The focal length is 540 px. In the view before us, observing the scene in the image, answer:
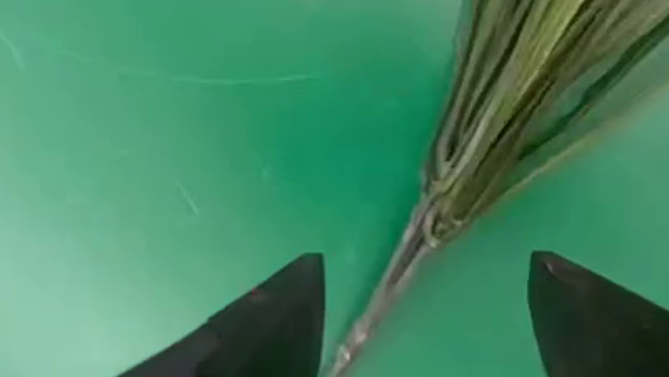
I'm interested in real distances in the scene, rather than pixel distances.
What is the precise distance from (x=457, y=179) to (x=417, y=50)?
0.03 metres

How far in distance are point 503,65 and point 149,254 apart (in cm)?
10.4

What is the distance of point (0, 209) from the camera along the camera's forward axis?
155 mm

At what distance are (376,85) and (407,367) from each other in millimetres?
74

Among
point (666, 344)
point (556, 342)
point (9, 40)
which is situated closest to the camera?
point (666, 344)

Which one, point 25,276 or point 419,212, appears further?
point 25,276

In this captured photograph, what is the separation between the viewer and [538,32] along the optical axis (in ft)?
0.36

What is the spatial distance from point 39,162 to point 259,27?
7.0 cm

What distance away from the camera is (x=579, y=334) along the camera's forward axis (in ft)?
0.26

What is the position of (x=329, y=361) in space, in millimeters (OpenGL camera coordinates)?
(-1, -26, -83)

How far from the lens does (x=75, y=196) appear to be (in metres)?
0.15

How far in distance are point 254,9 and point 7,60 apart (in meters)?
0.07

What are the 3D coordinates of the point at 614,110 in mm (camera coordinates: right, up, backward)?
(65, 18, -120)

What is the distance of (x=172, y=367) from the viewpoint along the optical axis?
0.206 feet

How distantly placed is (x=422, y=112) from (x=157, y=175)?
0.07 meters

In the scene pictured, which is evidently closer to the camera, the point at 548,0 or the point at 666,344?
the point at 666,344

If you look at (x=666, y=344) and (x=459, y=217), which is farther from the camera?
(x=459, y=217)

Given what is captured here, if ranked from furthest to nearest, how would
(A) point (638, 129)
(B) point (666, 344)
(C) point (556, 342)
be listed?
(A) point (638, 129)
(C) point (556, 342)
(B) point (666, 344)

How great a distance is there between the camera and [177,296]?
0.15 metres

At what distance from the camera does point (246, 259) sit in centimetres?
14.7

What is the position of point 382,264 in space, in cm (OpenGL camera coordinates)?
(1.3, -2.0, -14.2)

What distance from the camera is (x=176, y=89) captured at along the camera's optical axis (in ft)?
0.46

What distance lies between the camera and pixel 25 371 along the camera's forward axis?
166 millimetres
